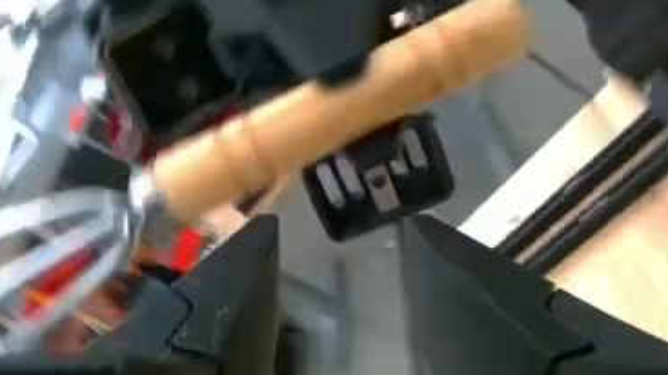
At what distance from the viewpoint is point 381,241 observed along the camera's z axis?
10.149ft

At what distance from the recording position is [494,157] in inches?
99.56

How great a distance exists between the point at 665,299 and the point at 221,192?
564mm

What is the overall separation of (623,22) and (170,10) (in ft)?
1.554

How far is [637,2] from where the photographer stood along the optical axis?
1.761 ft

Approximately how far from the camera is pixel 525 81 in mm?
2602

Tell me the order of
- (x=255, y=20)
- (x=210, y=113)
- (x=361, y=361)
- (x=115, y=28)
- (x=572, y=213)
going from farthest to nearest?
(x=361, y=361)
(x=572, y=213)
(x=210, y=113)
(x=115, y=28)
(x=255, y=20)

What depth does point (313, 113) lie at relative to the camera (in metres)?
0.132

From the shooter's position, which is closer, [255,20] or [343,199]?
[255,20]

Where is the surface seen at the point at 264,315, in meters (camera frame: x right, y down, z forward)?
(-0.010, 0.019, 0.088)

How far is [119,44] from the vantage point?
20.7 centimetres

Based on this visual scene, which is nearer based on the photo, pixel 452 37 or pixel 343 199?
pixel 452 37

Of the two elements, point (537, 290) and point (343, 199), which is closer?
point (537, 290)

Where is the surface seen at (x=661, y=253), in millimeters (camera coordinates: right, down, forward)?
(318, 63, 601)

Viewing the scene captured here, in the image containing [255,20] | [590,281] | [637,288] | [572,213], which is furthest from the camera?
[572,213]

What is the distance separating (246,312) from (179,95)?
16.3 cm

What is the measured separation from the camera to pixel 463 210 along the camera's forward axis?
2.560 m

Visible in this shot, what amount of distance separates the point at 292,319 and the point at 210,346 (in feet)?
11.519

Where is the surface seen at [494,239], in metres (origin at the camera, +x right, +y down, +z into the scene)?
(0.216, 0.069, 0.829)

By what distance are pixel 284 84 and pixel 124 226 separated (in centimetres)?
10.2

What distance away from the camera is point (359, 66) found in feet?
0.427

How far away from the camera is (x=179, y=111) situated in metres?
0.223

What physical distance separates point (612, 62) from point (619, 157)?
0.514ft
